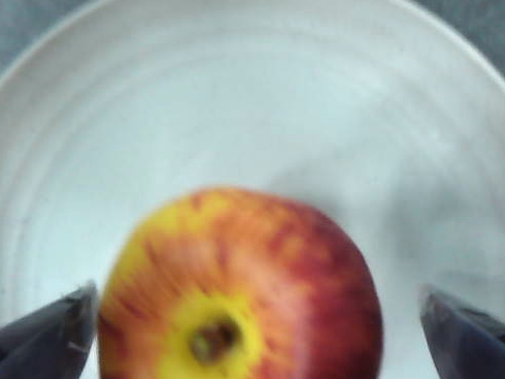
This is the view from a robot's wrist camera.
Alignment to the plate located at (285, 95), two components please: lateral and vertical. Answer in cm. Positive means right and down. Answer: [+0.9, -4.9]
How far must the end effector move forward until its tips are level with the plate located at (285, 95)? Answer in cm. Answer: 5.8
how far left-right is the apple located at (239, 318) relative to the hand
Answer in cm. Positive means right. Answer: -0.5
